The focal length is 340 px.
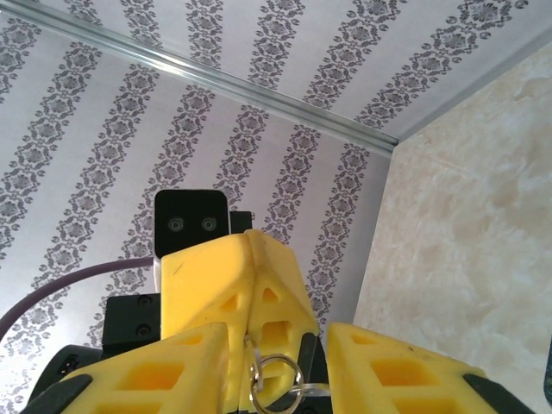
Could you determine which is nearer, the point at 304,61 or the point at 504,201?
the point at 504,201

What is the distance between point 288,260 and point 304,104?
0.743 m

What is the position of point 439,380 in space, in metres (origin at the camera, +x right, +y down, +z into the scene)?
(0.030, 0.031, 0.062)

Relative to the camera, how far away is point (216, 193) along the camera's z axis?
0.662 ft

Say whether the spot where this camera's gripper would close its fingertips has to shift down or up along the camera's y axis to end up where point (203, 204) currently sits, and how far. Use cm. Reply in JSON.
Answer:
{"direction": "up", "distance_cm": 3.9}

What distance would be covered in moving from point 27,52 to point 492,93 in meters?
0.932

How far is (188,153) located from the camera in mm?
771

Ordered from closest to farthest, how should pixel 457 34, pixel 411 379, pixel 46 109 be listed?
pixel 411 379, pixel 457 34, pixel 46 109

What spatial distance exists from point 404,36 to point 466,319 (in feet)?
1.414

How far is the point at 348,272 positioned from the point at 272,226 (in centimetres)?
20.5

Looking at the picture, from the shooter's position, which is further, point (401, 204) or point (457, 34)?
point (401, 204)

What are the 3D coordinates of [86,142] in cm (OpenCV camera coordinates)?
(-41.5, -14.9, 73.8)

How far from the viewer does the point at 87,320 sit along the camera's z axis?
0.680m

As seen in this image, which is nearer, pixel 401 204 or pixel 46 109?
pixel 401 204

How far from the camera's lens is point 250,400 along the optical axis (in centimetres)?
11.9

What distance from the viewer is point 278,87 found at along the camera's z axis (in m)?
0.783

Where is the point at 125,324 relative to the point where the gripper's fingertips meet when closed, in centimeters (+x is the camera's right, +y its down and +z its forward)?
(-6.8, 1.6, 5.8)

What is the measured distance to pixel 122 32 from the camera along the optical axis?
76.0 centimetres

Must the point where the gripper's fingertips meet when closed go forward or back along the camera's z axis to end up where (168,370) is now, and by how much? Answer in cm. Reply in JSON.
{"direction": "back", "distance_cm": 2.2}

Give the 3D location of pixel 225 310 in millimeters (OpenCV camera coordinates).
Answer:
(-15, 29, 99)

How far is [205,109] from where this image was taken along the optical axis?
2.605 ft

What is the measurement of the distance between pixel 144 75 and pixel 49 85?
0.205 meters

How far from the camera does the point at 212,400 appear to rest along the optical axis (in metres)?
0.076

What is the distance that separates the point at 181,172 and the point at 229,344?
697 mm

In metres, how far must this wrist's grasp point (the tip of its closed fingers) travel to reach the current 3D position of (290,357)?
0.026

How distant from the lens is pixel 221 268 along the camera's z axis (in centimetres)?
10.1

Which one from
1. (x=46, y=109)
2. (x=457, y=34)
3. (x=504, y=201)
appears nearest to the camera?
(x=504, y=201)
